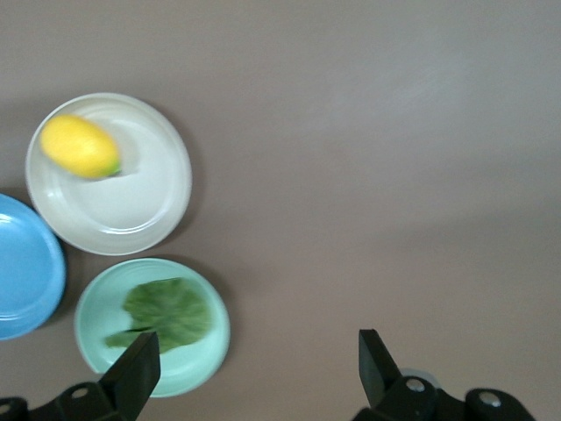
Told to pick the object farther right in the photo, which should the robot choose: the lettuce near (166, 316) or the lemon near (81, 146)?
the lettuce

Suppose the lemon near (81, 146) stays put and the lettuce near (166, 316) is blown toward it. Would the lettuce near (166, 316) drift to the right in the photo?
no

